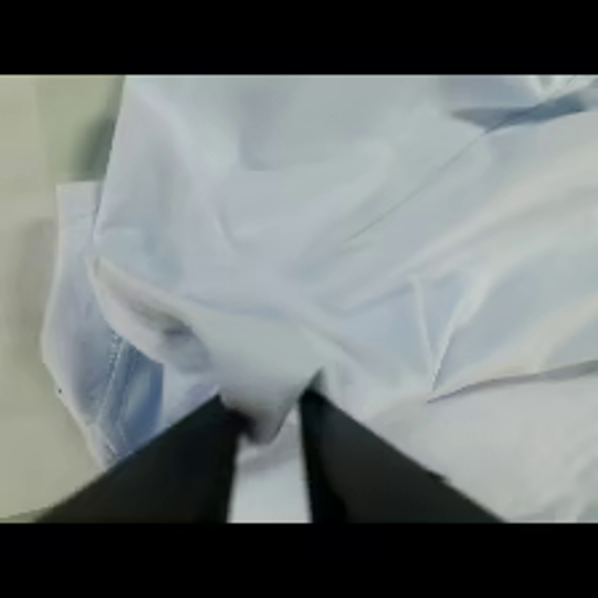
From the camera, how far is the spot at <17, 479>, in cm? Approximately 23.5 centimeters.
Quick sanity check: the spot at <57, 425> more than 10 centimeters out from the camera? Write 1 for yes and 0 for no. 1
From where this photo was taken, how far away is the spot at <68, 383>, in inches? Approximately 8.8 inches.
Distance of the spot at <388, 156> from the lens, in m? Approximately 0.245 meters.
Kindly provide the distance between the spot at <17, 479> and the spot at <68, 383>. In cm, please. Approximately 4.4 centimeters.
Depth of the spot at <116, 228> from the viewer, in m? Approximately 0.217 meters.
